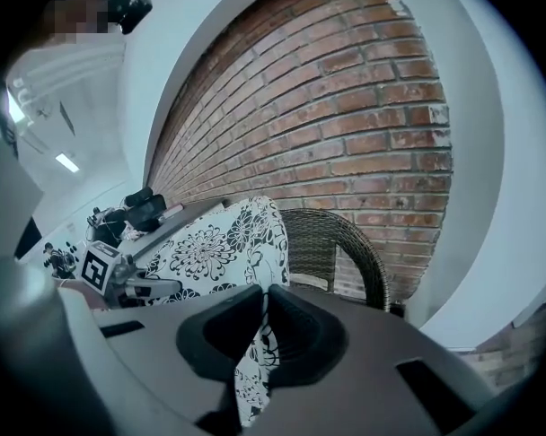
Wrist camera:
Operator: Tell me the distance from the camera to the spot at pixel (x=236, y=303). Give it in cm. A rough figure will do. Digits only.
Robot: 7
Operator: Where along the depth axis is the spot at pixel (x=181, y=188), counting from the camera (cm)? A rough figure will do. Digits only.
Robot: 118
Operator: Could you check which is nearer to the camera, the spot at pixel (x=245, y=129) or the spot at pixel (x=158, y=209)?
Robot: spot at pixel (x=245, y=129)
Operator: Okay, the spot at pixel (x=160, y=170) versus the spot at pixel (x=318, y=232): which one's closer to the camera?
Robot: spot at pixel (x=318, y=232)
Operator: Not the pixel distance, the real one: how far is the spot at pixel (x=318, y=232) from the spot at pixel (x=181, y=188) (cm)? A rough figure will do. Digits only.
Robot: 133
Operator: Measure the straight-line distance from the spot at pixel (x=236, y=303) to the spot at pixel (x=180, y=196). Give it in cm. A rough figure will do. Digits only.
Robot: 159
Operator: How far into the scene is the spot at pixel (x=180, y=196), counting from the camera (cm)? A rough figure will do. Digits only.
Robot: 129
